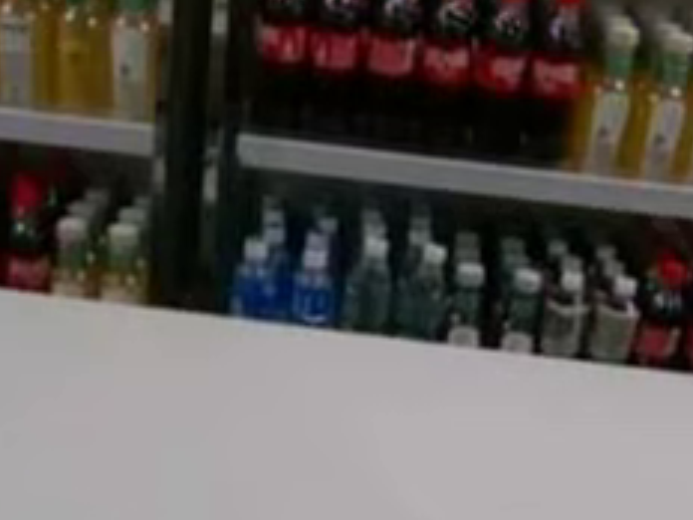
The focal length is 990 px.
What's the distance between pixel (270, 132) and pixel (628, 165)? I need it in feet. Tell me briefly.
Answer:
That's roughly 1.6 ft.
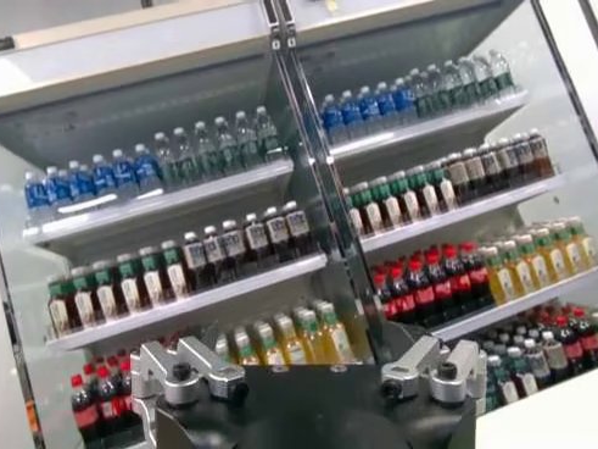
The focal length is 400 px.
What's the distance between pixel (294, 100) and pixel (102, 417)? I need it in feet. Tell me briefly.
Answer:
That's roughly 3.7 ft.
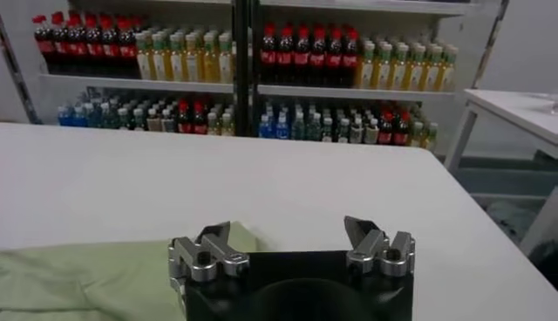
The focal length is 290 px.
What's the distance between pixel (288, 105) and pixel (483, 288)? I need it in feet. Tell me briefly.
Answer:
That's roughly 4.2 ft.
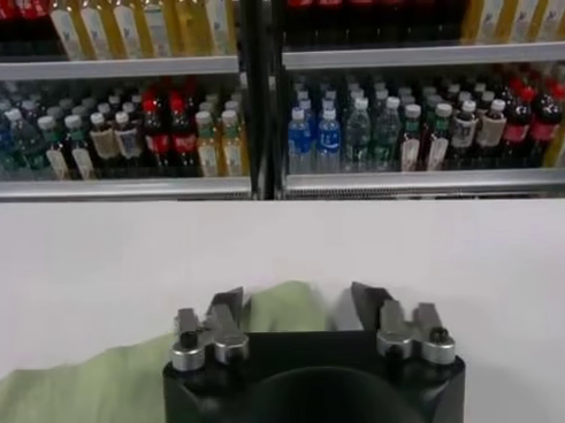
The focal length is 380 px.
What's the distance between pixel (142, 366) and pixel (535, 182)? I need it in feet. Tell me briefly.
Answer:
That's roughly 3.6 ft.
